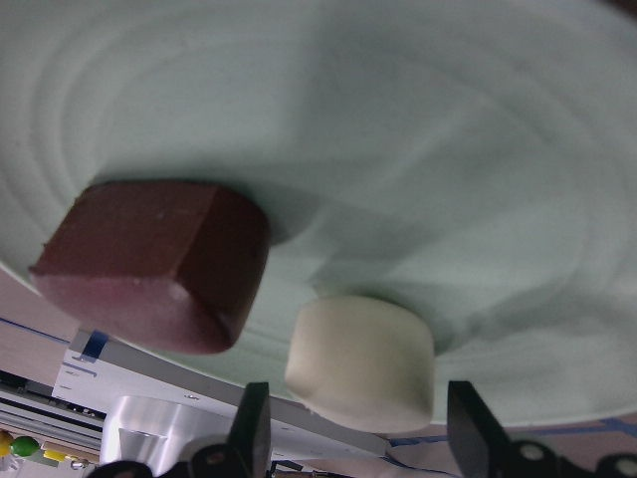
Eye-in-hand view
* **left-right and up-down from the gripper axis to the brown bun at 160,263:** 4.8 cm left; 5.9 cm up
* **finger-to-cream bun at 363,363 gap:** 2.9 cm
